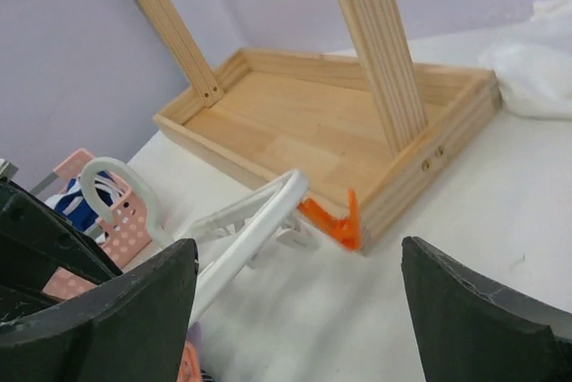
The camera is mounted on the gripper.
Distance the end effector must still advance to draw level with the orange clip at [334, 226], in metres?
0.078 metres.
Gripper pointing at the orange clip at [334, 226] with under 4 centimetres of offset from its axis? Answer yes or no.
No.
